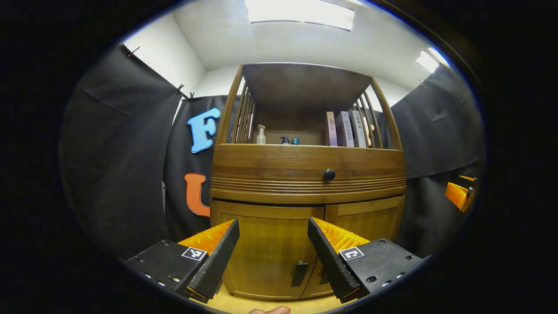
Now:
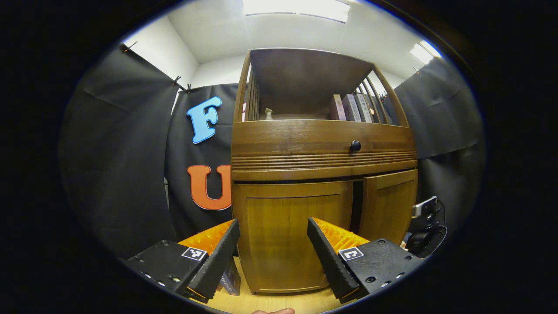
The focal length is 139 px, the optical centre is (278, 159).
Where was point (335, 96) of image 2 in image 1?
[328, 113]
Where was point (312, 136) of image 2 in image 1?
[286, 162]
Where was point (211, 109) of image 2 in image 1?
[210, 120]
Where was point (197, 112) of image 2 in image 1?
[197, 122]
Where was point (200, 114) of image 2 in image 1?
[199, 124]
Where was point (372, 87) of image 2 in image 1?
[369, 104]
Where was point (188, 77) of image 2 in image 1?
[194, 84]
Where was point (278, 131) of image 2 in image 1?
[253, 156]
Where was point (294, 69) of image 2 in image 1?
[288, 85]
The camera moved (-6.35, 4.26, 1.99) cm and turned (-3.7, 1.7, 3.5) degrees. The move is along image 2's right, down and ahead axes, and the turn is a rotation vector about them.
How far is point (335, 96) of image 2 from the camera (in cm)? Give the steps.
In image 1: (328, 113)
Lens distortion: too large to triangulate
Estimated depth: about 51.7 cm
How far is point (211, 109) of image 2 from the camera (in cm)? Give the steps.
In image 1: (210, 120)
Lens distortion: too large to triangulate
Estimated depth: about 72.0 cm
